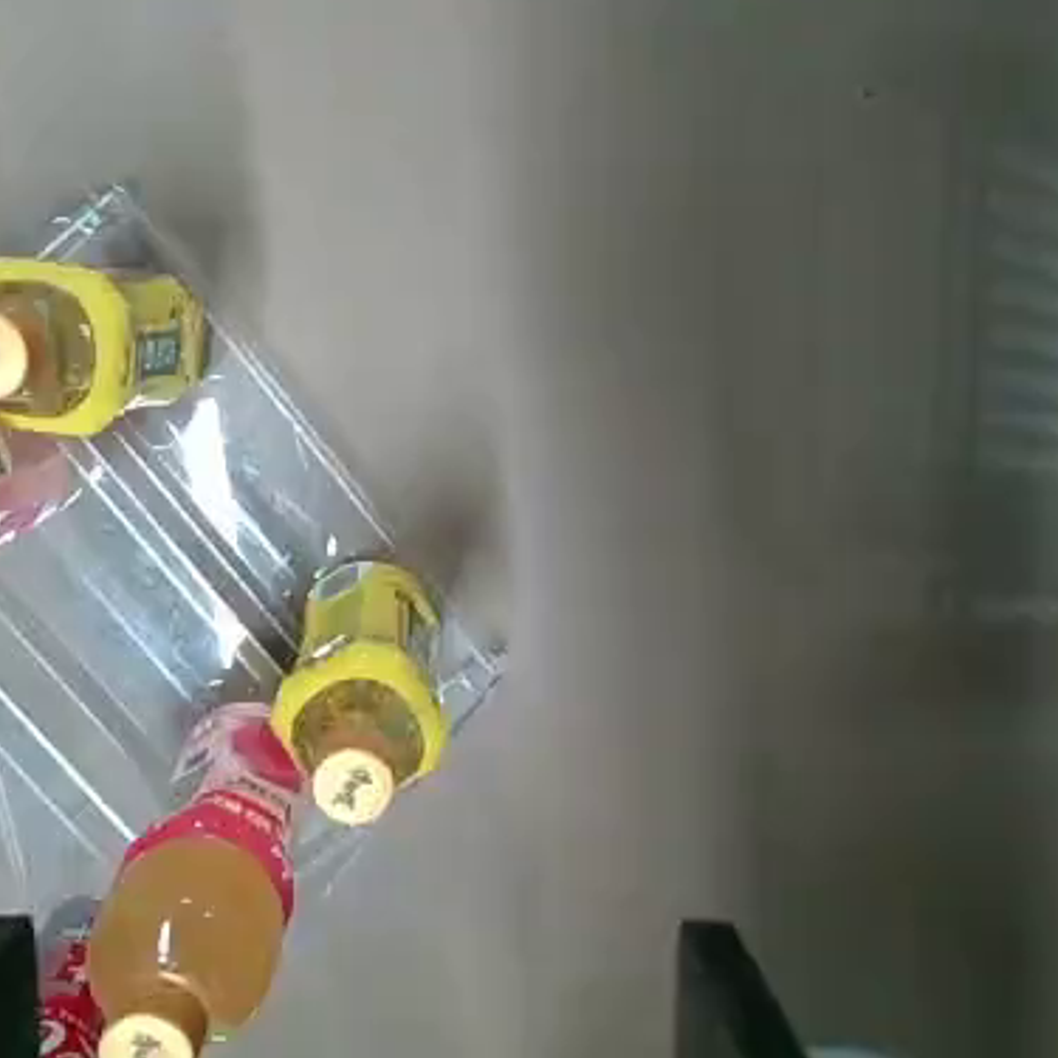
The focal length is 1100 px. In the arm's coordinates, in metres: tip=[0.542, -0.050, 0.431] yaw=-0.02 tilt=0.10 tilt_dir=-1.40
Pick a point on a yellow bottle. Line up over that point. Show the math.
Yellow bottle: pixel (354, 712)
Going straight down, the gripper lands at: (404, 495)
Offset right in the picture ~ -0.017 m
Offset up in the picture ~ -0.054 m
Picture right, in the arm's axes = (cos(yaw), sin(yaw)) = (cos(-0.02), sin(-0.02)) = (1.000, -0.020)
Picture up, in the arm's axes = (-sin(yaw), cos(yaw)) = (0.020, 1.000)
Move = offset right * picture right + offset up * picture up = -0.017 * (1.000, -0.020) + (-0.054) * (0.020, 1.000) = (-0.018, -0.054) m
Target = tip + move = (0.542, -0.050) + (-0.018, -0.054) = (0.524, -0.104) m
Distance to move = sqrt((-0.018)**2 + (-0.054)**2) = 0.057 m
Lined up before the move (within 0.02 m)? 0.057 >= 0.02, so no
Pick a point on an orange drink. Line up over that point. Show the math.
Orange drink: pixel (196, 923)
Going straight down, the gripper lands at: (404, 495)
Offset right in the picture ~ -0.067 m
Offset up in the picture ~ -0.105 m
Picture right, in the arm's axes = (cos(yaw), sin(yaw)) = (cos(-0.02), sin(-0.02)) = (1.000, -0.020)
Picture up, in the arm's axes = (-sin(yaw), cos(yaw)) = (0.020, 1.000)
Move = offset right * picture right + offset up * picture up = -0.067 * (1.000, -0.020) + (-0.105) * (0.020, 1.000) = (-0.069, -0.104) m
Target = tip + move = (0.542, -0.050) + (-0.069, -0.104) = (0.473, -0.154) m
Distance to move = sqrt((-0.069)**2 + (-0.104)**2) = 0.125 m
Lined up before the move (within 0.02 m)? 0.125 >= 0.02, so no
